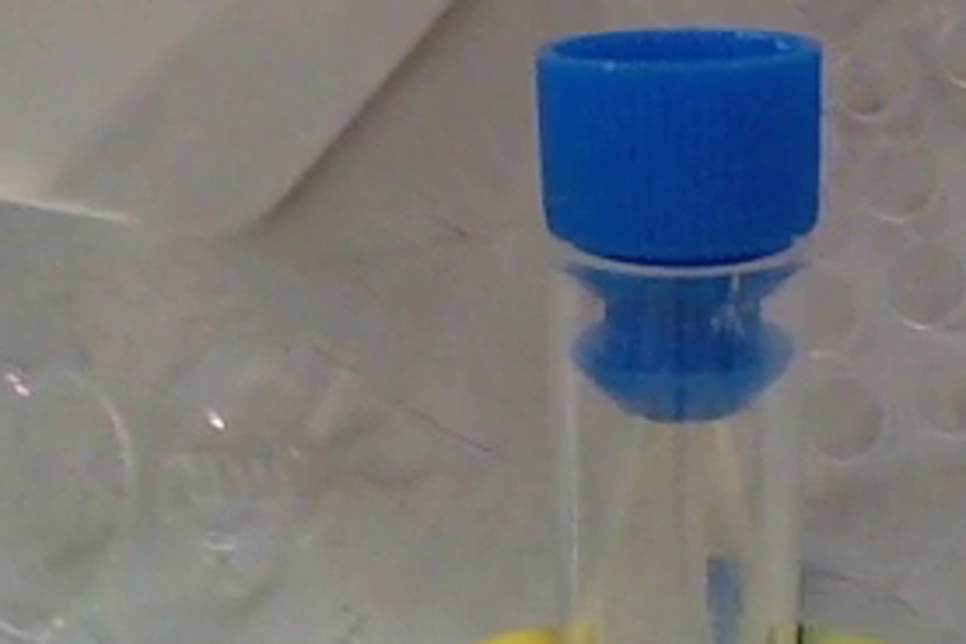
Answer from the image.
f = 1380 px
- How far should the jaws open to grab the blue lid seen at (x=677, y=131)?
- The blue lid seen at (x=677, y=131): about 1.5 cm.
